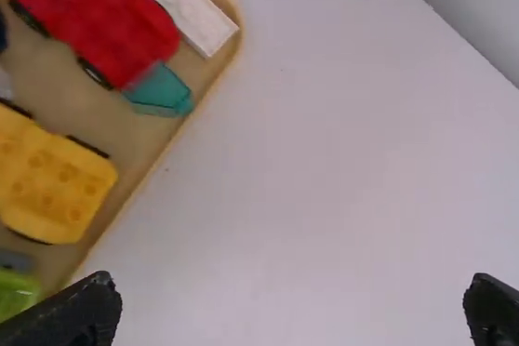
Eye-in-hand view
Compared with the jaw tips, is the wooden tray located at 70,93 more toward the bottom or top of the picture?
top
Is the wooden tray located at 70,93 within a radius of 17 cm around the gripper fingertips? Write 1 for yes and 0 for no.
0
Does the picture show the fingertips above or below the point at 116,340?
above
